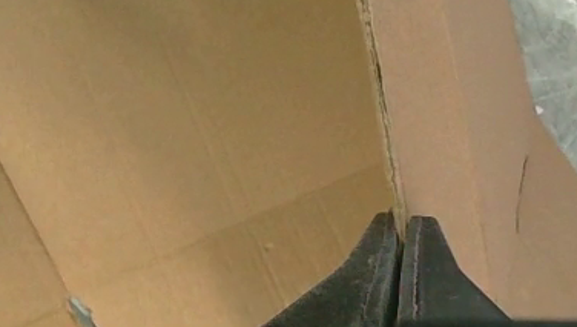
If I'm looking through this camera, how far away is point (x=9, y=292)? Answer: I'd estimate 31.3 centimeters.
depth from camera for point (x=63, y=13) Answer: Around 30.2 centimeters.
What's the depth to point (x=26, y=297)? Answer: Maybe 31.5 centimeters.
